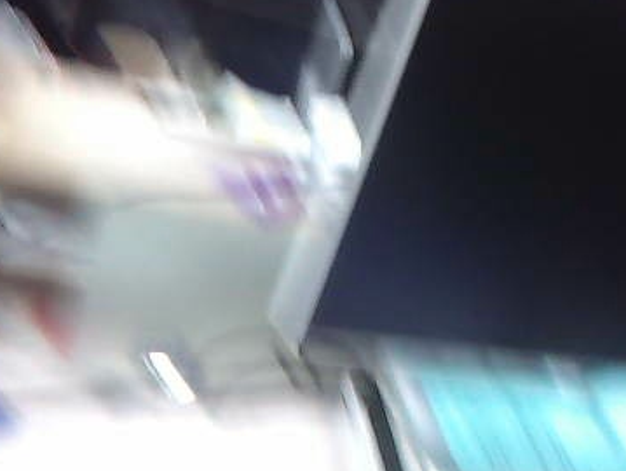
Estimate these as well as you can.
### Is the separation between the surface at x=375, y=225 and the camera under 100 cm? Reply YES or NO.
YES

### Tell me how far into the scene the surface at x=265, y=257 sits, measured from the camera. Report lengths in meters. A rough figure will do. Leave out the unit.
0.60

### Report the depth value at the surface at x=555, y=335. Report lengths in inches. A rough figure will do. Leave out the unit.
19

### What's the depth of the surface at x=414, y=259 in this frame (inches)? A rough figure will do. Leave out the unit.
17

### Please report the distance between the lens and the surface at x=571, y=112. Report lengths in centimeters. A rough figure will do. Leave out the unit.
39

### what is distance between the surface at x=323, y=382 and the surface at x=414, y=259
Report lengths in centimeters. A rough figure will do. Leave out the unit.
29

